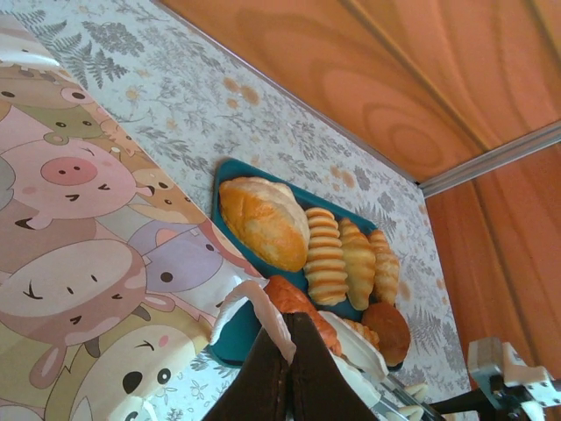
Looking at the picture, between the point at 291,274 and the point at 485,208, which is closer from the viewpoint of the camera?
the point at 291,274

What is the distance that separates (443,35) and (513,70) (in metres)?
0.18

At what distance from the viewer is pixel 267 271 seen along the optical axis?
1.473 ft

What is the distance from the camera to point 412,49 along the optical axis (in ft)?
2.11

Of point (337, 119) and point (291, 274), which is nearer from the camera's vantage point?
point (291, 274)

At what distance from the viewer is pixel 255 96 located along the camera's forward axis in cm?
59.6

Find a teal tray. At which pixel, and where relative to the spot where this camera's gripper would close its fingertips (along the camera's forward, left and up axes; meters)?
(232, 333), offset (0.288, 0.056, -0.106)

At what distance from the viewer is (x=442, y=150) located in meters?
0.89

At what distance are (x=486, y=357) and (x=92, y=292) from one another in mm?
288

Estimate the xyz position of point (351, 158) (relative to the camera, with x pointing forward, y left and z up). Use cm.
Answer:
(74.9, -15.3, 11.2)

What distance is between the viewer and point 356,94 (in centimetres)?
73.1

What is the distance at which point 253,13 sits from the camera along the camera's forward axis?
574mm

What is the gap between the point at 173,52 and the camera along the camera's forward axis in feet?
1.64

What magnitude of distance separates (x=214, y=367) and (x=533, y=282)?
0.73m

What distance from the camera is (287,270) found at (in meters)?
0.46

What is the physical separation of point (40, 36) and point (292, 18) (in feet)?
1.25

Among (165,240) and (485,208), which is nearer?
(165,240)

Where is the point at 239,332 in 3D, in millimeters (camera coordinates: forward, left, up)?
(390, 47, -141)
